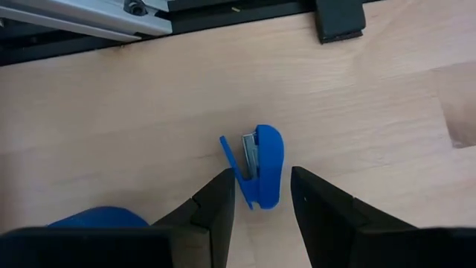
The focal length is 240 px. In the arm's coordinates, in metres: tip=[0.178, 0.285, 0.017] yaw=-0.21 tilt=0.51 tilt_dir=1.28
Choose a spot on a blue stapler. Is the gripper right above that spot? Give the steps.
Blue stapler: at (266, 152)
Where the gripper would land: (260, 176)
Error right in the picture ≈ 0.003 m
Error up in the picture ≈ 0.011 m
Picture right, in the arm's axes = (cos(yaw), sin(yaw)) = (cos(-0.21), sin(-0.21)) = (0.978, -0.208)
Picture up, in the arm's axes = (-sin(yaw), cos(yaw)) = (0.208, 0.978)
Move = error right × picture right + error up × picture up = 0.003 × (0.978, -0.208) + 0.011 × (0.208, 0.978) = (0.005, 0.010) m
New position = tip + move = (0.178, 0.285) + (0.005, 0.010) = (0.183, 0.295) m
Distance to move = √(0.005² + 0.010²) = 0.011 m
Lined up (within 0.02 m)? 0.011 < 0.02, so yes
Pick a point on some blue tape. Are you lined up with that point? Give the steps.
Blue tape: at (96, 217)
Where the gripper would land: (260, 176)
Error right in the picture ≈ -0.074 m
Error up in the picture ≈ -0.019 m
Picture right, in the arm's axes = (cos(yaw), sin(yaw)) = (cos(-0.21), sin(-0.21)) = (0.978, -0.208)
Picture up, in the arm's axes = (-sin(yaw), cos(yaw)) = (0.208, 0.978)
Move = error right × picture right + error up × picture up = -0.074 × (0.978, -0.208) + (-0.019) × (0.208, 0.978) = (-0.076, -0.003) m
New position = tip + move = (0.178, 0.285) + (-0.076, -0.003) = (0.102, 0.282) m
Distance to move = √((-0.076)² + (-0.003)²) = 0.076 m
Lined up (within 0.02 m)? 0.076 ≥ 0.02, so no
